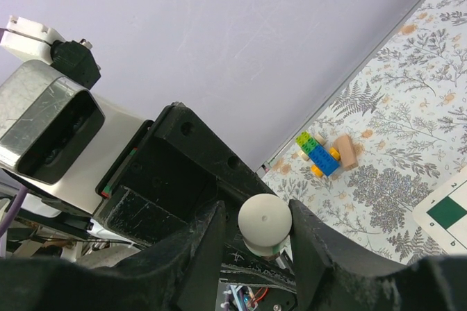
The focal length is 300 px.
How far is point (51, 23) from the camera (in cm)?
52.5
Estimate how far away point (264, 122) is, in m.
0.775
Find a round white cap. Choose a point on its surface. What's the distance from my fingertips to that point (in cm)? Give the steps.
Where the fingertips would meet: pixel (256, 207), depth ≈ 14.9 cm
Round white cap: pixel (264, 213), depth ≈ 13.1 cm
Forward = object depth - fingertip depth = 13.1 - 14.9 = -1.8 cm
Right of the fingertips ≈ 0.4 cm
Down from the fingertips ≈ 0.1 cm
Total distance = √(forward² + right² + down²) = √((-1.8)² + 0.4² + 0.1²) = 1.8 cm
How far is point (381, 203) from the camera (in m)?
0.492
